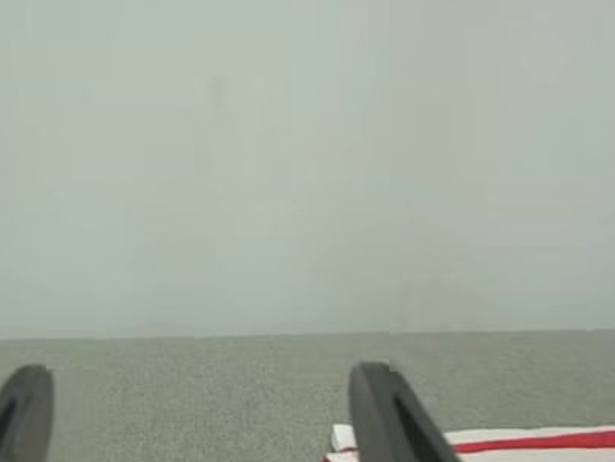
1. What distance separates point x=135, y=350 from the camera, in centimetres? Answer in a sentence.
The camera sees point x=135, y=350 at a depth of 42.5 cm.
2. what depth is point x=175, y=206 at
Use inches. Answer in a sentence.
From the lens, point x=175, y=206 is about 23.0 in away.
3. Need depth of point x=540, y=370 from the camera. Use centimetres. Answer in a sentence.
Seen from the camera, point x=540, y=370 lies at a depth of 41.3 cm.
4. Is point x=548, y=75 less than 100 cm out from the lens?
Yes.
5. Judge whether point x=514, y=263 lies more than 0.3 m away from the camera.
Yes.
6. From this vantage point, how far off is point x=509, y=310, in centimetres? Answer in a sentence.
The estimated depth of point x=509, y=310 from the camera is 64.6 cm.
